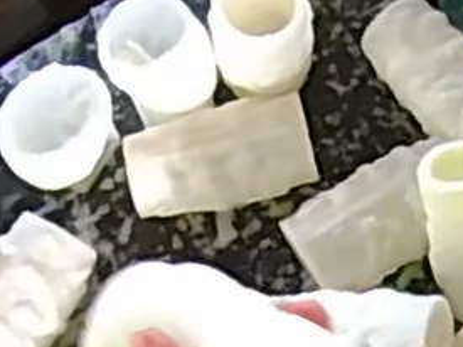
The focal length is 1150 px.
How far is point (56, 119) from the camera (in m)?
0.73
